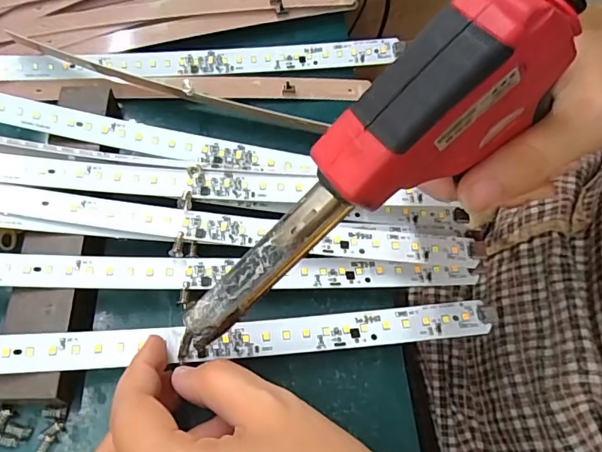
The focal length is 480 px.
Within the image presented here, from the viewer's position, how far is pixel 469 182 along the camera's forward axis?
20.1 cm

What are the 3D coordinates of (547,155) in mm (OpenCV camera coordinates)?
(91, -26, 192)

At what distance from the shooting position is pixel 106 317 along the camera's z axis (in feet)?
0.788

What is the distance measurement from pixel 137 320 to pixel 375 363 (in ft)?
0.404

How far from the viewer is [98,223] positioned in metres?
0.243

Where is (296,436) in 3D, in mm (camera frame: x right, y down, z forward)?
(-2, 72, 165)

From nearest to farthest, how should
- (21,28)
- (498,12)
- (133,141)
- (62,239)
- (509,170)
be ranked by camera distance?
(498,12), (509,170), (62,239), (133,141), (21,28)

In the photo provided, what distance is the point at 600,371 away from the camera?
0.262 m

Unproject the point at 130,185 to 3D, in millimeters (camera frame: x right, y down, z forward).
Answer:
(-94, -22, 254)

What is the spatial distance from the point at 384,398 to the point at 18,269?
0.621 feet

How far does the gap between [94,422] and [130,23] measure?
267mm

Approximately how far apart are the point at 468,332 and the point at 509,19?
0.152m

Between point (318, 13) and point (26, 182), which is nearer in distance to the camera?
point (26, 182)

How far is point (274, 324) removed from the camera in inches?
9.42

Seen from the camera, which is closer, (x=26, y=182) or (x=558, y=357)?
(x=26, y=182)

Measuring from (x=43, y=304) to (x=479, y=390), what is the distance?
0.268m

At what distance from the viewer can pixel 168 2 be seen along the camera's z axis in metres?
0.345

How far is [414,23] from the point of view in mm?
885

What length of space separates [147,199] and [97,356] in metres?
0.085

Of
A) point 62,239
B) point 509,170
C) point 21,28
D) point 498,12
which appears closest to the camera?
point 498,12

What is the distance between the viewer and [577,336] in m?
0.273

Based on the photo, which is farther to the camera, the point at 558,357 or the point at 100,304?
the point at 558,357

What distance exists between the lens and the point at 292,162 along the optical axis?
288 millimetres
